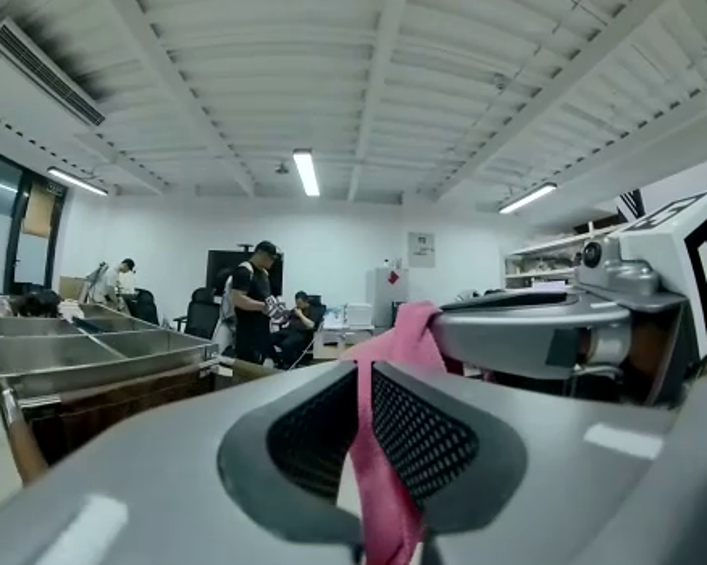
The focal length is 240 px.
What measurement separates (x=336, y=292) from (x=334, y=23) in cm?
333.9

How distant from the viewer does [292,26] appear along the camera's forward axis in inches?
44.12

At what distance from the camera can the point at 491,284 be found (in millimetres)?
3890

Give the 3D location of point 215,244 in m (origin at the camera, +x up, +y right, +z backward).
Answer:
(0.552, -2.260, -3.685)

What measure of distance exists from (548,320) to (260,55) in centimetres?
232.3

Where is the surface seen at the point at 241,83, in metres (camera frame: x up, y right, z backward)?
(1.707, -1.032, -1.605)

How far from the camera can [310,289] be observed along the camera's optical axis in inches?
149.97

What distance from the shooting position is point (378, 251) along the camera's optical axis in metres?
3.910

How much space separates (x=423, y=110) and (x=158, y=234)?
4477mm

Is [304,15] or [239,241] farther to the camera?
[239,241]

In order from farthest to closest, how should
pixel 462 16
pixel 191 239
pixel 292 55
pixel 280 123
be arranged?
pixel 191 239
pixel 280 123
pixel 292 55
pixel 462 16

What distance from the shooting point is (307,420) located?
0.081 metres

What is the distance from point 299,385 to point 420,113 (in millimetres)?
2686

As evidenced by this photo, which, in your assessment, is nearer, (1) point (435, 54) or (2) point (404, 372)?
(2) point (404, 372)

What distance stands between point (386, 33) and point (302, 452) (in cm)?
207.6

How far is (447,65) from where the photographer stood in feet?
4.687

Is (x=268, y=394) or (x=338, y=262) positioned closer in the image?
(x=268, y=394)

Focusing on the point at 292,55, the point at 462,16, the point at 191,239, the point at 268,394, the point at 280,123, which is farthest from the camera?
the point at 191,239

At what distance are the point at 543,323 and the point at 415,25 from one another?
2.081 metres

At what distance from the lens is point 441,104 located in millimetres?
1880

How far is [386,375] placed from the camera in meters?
0.100

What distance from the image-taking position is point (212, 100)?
176.4 centimetres

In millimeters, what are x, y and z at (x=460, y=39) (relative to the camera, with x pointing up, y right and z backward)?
(1775, 811, -1166)
